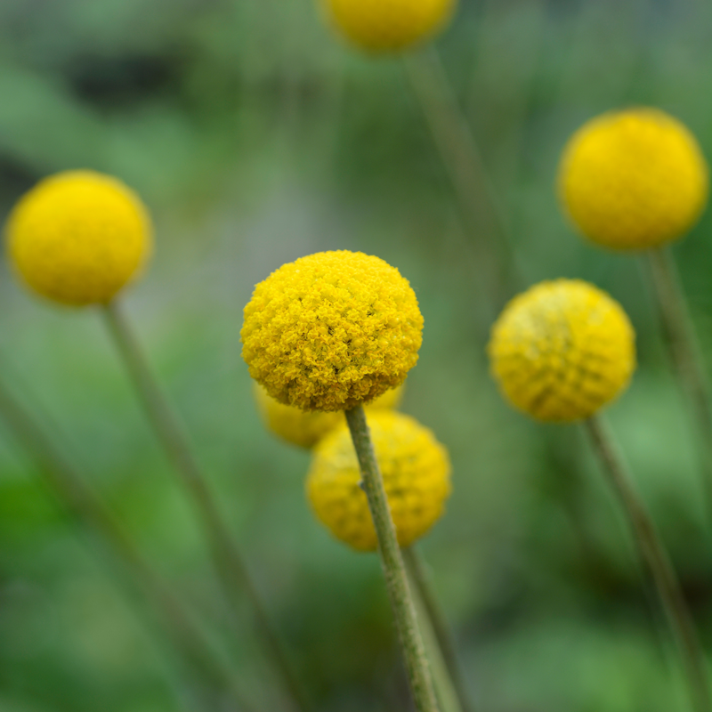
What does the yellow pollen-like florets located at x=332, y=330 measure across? 2.6 centimetres
